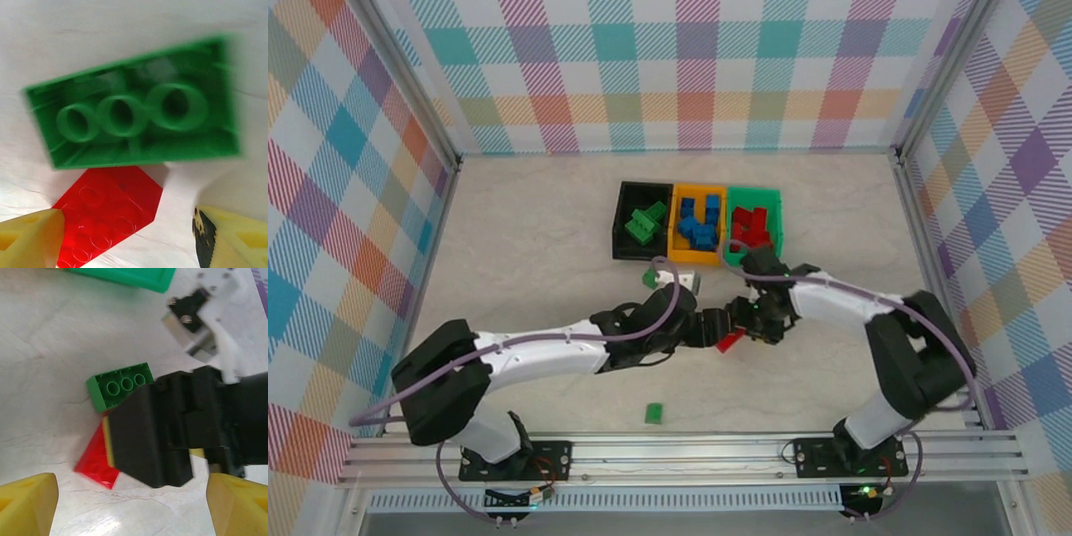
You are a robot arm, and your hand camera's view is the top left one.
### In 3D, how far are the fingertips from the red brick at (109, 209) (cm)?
0.9 cm

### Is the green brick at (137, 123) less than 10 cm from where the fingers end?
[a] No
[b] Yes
b

